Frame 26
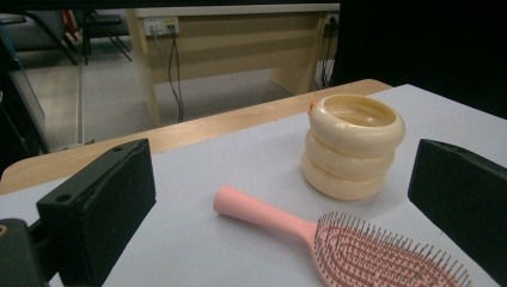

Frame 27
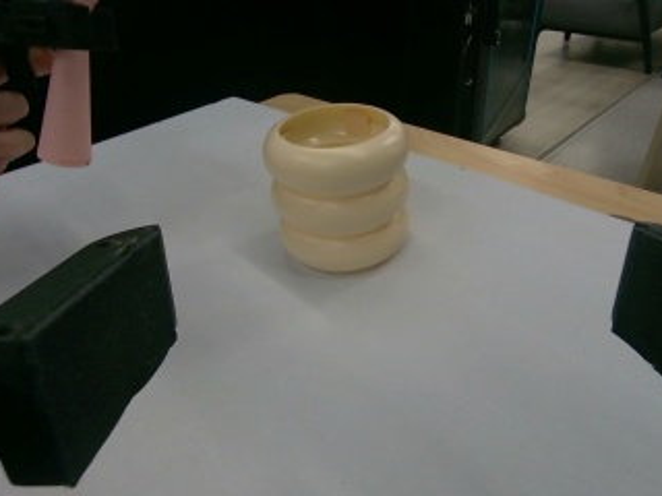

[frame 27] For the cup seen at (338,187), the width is 0.09 m.
